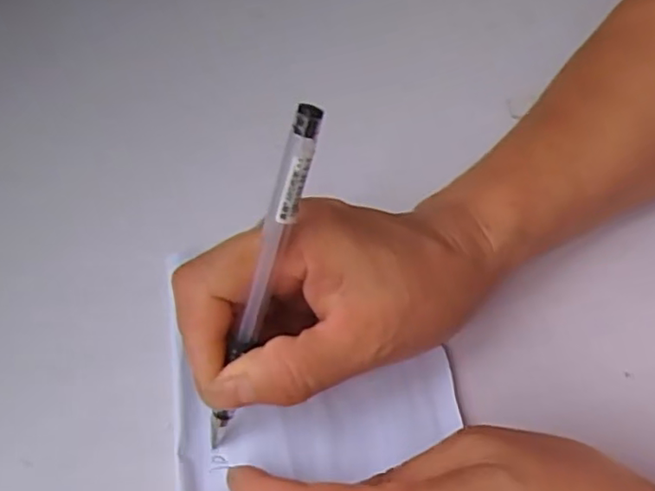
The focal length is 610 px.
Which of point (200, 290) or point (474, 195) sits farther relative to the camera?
point (474, 195)

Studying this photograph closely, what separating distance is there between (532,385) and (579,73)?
0.160 m

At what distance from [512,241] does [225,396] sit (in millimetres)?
129

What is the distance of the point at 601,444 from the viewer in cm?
24.8

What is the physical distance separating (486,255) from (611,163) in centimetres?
8.8

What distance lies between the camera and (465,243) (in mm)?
240

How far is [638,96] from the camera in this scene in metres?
0.289

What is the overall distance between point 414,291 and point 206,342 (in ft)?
0.247

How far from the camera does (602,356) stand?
0.896 ft

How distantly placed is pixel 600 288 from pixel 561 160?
0.069 m

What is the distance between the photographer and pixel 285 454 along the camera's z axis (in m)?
0.240

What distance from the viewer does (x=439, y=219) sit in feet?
0.841

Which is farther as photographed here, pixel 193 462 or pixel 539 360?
pixel 539 360

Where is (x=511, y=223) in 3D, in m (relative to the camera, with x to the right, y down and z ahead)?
(0.076, -0.009, 0.251)

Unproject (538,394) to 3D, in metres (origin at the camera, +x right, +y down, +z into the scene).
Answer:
(0.090, 0.064, 0.261)

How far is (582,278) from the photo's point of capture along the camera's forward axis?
0.295 metres

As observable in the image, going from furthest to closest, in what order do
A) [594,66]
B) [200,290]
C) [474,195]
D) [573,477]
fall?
[594,66] > [474,195] > [200,290] > [573,477]

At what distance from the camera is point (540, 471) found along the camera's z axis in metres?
0.177

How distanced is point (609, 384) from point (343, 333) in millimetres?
132

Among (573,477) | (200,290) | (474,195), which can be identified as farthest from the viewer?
(474,195)

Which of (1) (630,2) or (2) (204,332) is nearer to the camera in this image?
(2) (204,332)

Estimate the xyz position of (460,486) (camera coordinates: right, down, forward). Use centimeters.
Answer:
(3.8, 6.8, 17.2)

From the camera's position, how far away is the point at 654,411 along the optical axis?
0.848 feet
